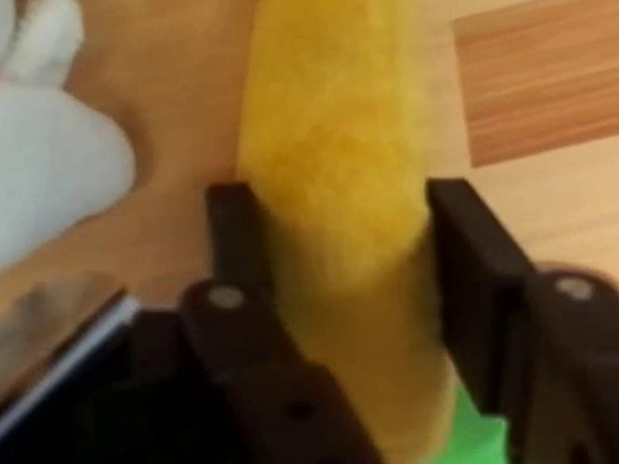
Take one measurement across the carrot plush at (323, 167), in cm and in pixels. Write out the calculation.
Actual span ~ 3.0 cm
Edge pixels: (246, 182), (427, 148)
Span in pixels = sqrt((427 - 246)**2 + (182 - 148)**2) = 184 px
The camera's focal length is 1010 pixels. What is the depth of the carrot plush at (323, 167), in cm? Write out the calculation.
Distance = focal length * actual span / span in pixels = 1010 * 3.0 / 184 = 16.5 cm
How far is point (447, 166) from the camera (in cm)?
19.7
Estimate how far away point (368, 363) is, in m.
0.157
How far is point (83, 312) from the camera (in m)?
0.123
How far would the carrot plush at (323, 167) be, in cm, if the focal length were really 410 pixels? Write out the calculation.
Distance = focal length * actual span / span in pixels = 410 * 3.0 / 184 = 6.7 cm
